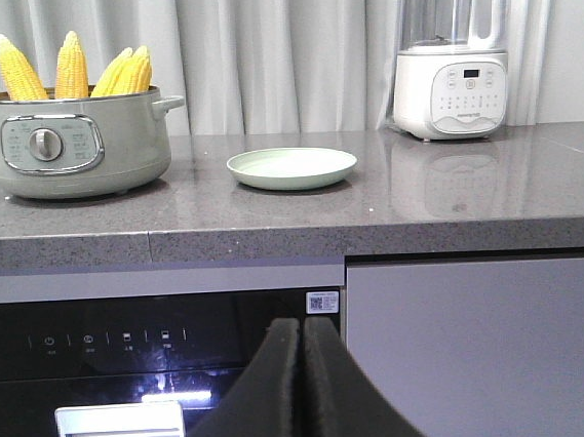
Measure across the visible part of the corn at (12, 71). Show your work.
Actual span: about 4.2 cm
Endpoints: (2, 77), (28, 63)
Span in the image = sqrt((28 - 2)^2 + (77 - 63)^2) = 30 px
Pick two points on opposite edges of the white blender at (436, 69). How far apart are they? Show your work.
Actual span: about 20.7 cm
Endpoints: (396, 69), (505, 69)
Span in the image = 505 - 396 = 109 px
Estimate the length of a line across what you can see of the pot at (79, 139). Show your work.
Actual span: about 12.3 cm
Endpoints: (78, 99), (82, 196)
Span in the image = sqrt((82 - 78)^2 + (196 - 99)^2) = 97 px
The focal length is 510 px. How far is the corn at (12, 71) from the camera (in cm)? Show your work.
Distance from the camera = focal length * actual span / span in the image = 510 * 4.2 / 30 = 71.4 cm
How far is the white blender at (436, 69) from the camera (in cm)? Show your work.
Distance from the camera = focal length * actual span / span in the image = 510 * 20.7 / 109 = 96.9 cm
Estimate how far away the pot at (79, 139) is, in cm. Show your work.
Distance from the camera = focal length * actual span / span in the image = 510 * 12.3 / 97 = 64.7 cm
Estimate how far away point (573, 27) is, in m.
1.12
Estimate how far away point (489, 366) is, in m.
0.67
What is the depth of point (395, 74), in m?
1.12
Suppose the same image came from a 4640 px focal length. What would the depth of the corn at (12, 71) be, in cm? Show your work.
Distance from the camera = focal length * actual span / span in the image = 4640 * 4.2 / 30 = 649.6 cm
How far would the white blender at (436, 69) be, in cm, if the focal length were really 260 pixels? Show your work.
Distance from the camera = focal length * actual span / span in the image = 260 * 20.7 / 109 = 49.4 cm
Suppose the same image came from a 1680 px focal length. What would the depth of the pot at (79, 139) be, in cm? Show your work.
Distance from the camera = focal length * actual span / span in the image = 1680 * 12.3 / 97 = 213.0 cm
